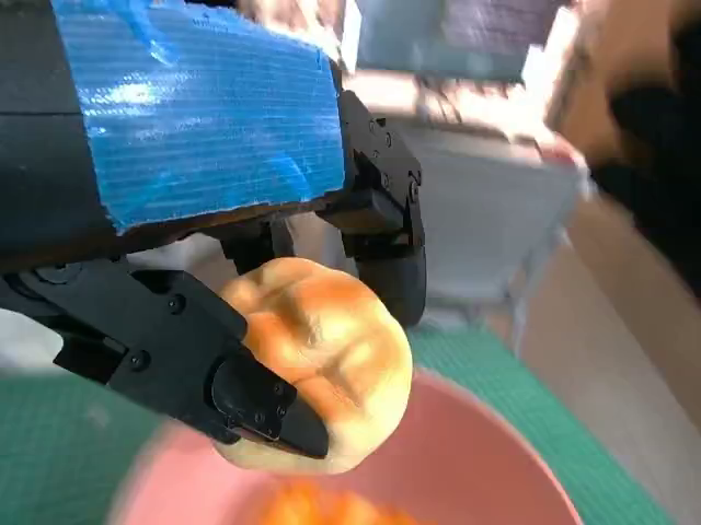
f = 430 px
In the actual world, the round golden bread roll at <318, 362> is how far from pixel <541, 498>? Roughly 13.7 centimetres.
Need depth of the round golden bread roll at <318, 362> from the camera. Somewhere near 12.9 centimetres.
depth of pixel <659, 295> Roughly 200.1 centimetres from the viewpoint.
Need depth of pixel <509, 21> from the camera. The camera is 98.7 centimetres from pixel <509, 21>.
Could you check if pixel <334, 505> is closer to the camera than 60 centimetres? Reply YES or NO. YES
